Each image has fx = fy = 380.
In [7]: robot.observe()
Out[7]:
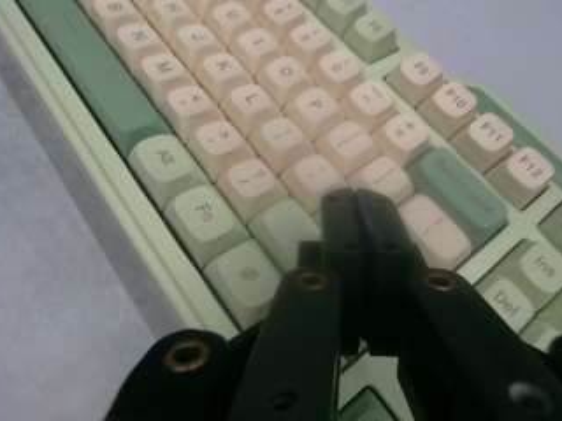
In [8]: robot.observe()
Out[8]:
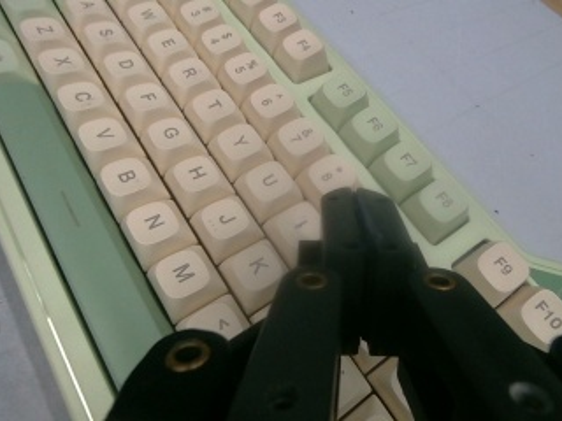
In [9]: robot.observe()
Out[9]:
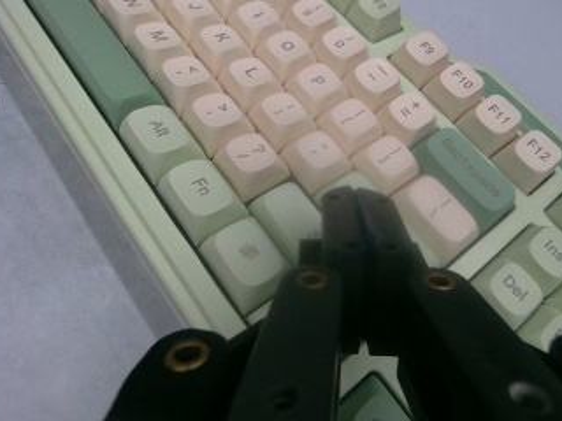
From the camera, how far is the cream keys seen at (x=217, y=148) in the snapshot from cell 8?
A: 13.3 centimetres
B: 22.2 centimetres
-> A
